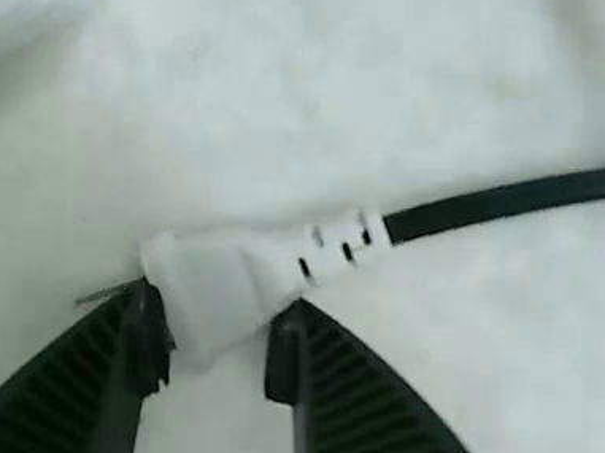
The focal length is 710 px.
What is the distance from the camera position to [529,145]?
0.12 meters

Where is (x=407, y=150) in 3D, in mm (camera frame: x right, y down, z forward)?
(17, -13, 120)

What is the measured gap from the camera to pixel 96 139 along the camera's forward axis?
0.394 ft

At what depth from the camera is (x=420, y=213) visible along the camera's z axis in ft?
0.40

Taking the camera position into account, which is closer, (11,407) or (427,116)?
(11,407)

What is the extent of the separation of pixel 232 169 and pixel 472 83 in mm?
41

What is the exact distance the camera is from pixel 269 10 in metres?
0.12

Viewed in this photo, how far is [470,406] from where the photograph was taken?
5.22 inches

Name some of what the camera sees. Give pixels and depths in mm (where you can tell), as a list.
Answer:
- white counter (575,399): 131 mm
- plug cable (559,197)
- white two-prong plug (223,277): 126 mm

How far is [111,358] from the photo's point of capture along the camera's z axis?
0.11 metres

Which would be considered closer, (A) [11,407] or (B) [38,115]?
(A) [11,407]

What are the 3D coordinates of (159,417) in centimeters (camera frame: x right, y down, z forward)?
(-2.7, 3.6, 13.4)

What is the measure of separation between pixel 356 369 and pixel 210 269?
0.106 feet

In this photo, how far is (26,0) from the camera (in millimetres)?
108

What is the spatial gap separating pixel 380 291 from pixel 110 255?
1.90 inches

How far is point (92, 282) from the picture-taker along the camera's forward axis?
4.97 inches

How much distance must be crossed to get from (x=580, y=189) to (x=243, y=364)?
0.07 m
